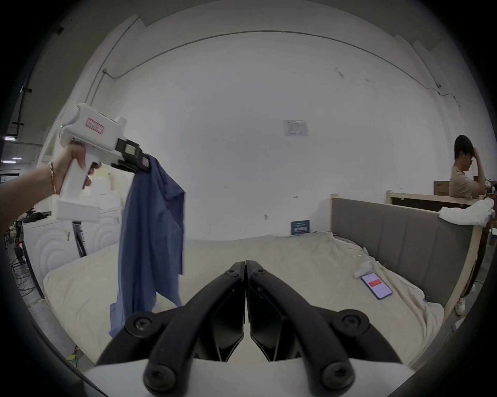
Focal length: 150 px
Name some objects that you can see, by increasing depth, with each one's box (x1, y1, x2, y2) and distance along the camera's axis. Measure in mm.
1. white paper notice: [283, 120, 308, 136]; 1211 mm
2. dark blue sign: [291, 220, 310, 235]; 1260 mm

